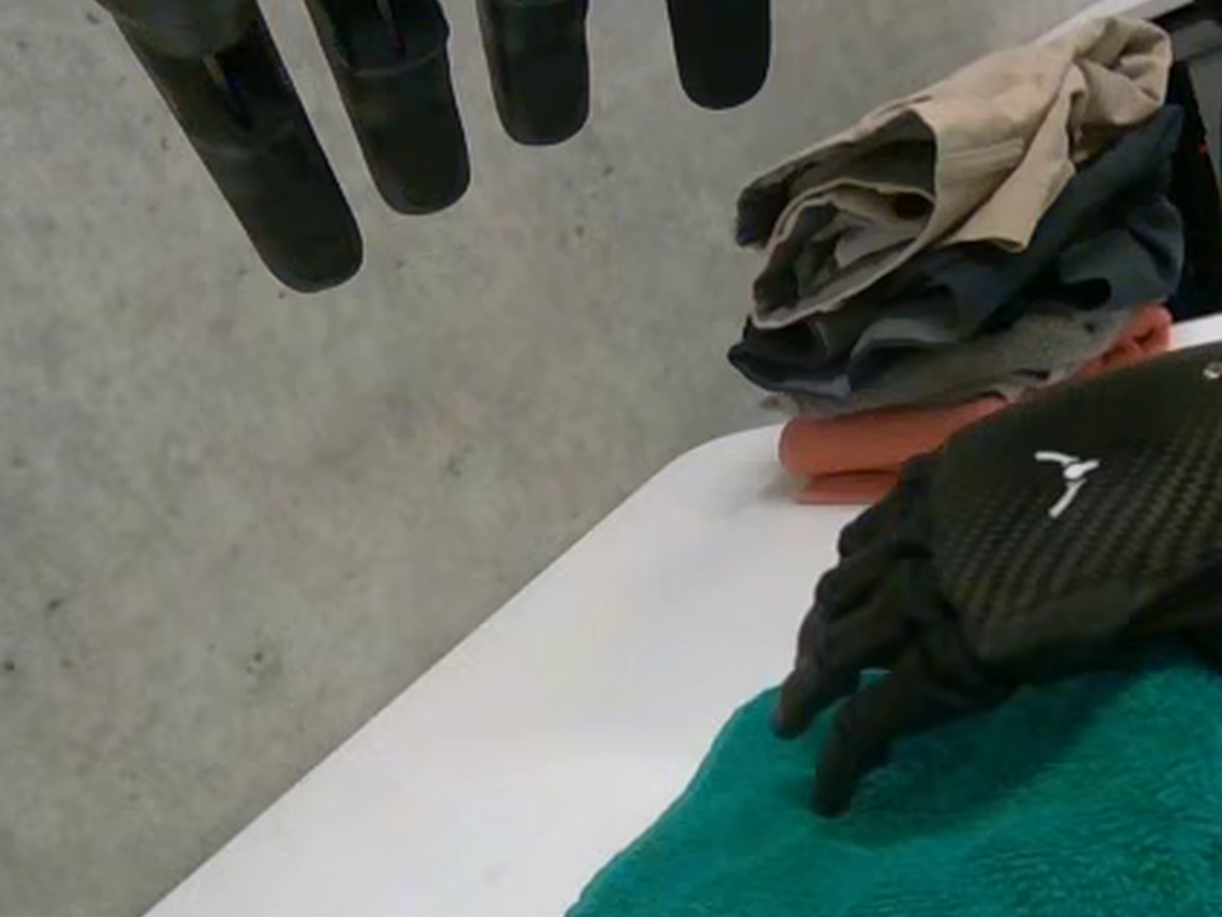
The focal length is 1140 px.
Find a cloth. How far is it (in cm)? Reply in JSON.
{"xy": [962, 161], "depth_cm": 55.3}
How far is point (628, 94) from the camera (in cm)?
102.3
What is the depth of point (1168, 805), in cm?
25.9
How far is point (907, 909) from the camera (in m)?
0.284
